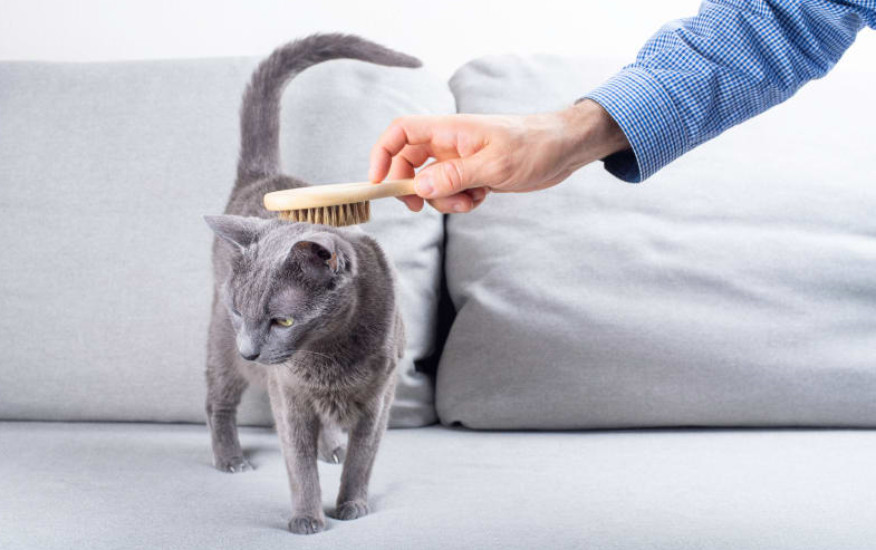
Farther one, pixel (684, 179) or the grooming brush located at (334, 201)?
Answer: pixel (684, 179)
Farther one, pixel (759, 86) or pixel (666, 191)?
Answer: pixel (666, 191)
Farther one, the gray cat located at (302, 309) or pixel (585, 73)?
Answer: pixel (585, 73)
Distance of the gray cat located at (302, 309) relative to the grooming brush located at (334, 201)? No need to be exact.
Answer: 0.1 meters
